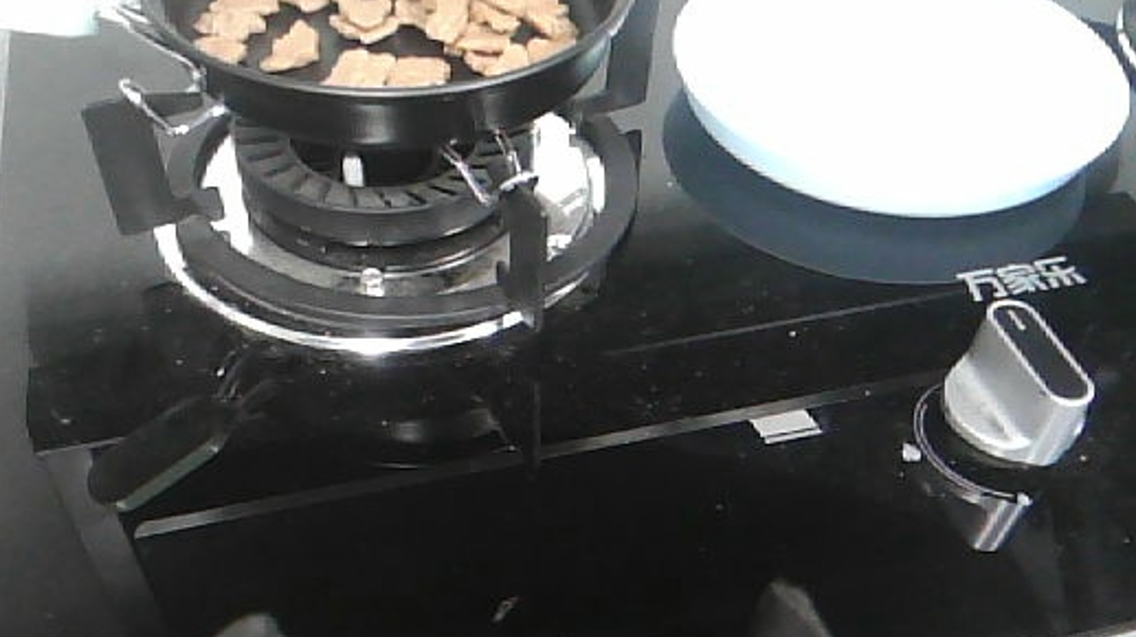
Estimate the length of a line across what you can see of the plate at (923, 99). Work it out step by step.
Actual size ≈ 17.7 cm
Edges: (691, 98), (1128, 98)
Size in the image = 1128 − 691 = 437 px
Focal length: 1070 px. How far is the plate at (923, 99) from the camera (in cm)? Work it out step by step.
Depth = focal length × actual size ÷ size in the image = 1070 × 17.7 ÷ 437 = 43.3 cm
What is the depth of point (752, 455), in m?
0.342
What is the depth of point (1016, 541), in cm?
32.1
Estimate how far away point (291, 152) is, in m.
0.383
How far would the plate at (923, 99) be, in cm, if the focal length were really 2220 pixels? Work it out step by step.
Depth = focal length × actual size ÷ size in the image = 2220 × 17.7 ÷ 437 = 89.9 cm
